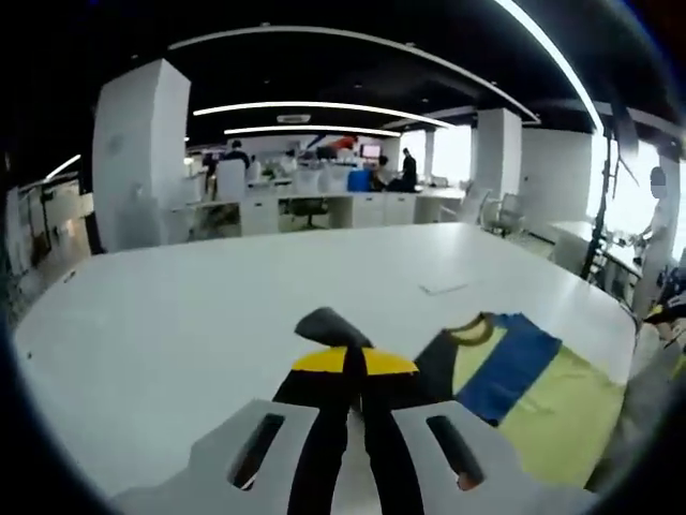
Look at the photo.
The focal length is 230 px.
Q: What's the depth to the white table near <162, 322>? Use m. Leave out the unit.
A: 0.36
Q: Compare the surface at <467, 118> with the surface at <378, 196>: which one is closer to the camera?
A: surface at <378, 196>
Q: Now find how far the surface at <373, 68> is from the white table near <162, 322>. Use m. Leave out the unit.
A: 3.84
Q: Quick one: depth of the surface at <192, 218>? Use m. Leave out the unit.
A: 2.35
Q: So how far away from us is the surface at <449, 113> in this picture? Use m. Leave out the unit.
A: 4.46
Q: Would you say the surface at <352, 87> lies more than 1.6m from where the camera is? (Y/N)
A: Y
Q: distance camera the surface at <337, 335>
Use m. Leave out the unit.
A: 0.13
Q: Is distance camera to the surface at <373, 68> smaller than 1m? (Y/N)
A: N
